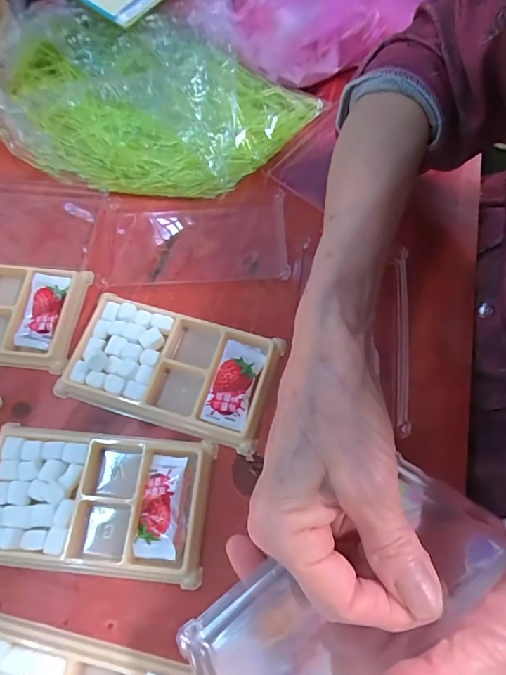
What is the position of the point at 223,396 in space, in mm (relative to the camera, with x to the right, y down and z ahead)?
(-18, 38, 277)

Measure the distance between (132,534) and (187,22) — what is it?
0.383m

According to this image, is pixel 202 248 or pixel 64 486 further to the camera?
pixel 202 248

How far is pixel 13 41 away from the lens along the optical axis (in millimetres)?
367

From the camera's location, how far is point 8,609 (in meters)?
0.242

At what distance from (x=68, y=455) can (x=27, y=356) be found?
0.075 meters

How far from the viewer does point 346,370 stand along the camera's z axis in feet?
0.541

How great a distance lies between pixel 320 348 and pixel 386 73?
0.600ft

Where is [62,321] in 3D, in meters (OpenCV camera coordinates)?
(-0.132, -0.011, 0.305)

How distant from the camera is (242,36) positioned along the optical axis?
0.365 m

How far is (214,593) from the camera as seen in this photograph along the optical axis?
0.242 m

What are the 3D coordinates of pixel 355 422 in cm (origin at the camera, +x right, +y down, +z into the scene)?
(3.8, 3.1, 16.1)

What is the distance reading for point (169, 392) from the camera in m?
0.296

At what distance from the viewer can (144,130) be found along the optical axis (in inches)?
14.06

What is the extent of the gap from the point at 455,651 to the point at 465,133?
0.892 feet

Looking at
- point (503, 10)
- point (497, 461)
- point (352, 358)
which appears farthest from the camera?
point (497, 461)

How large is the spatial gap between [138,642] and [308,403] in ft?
0.570

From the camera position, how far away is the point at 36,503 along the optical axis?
0.257 m

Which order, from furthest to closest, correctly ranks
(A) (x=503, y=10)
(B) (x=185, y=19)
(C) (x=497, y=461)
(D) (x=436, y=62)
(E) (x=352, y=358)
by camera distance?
(B) (x=185, y=19), (C) (x=497, y=461), (D) (x=436, y=62), (A) (x=503, y=10), (E) (x=352, y=358)

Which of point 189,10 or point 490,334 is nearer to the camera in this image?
point 490,334

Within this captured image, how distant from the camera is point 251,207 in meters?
0.353

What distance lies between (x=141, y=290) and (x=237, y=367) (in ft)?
0.320

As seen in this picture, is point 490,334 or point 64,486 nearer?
point 64,486
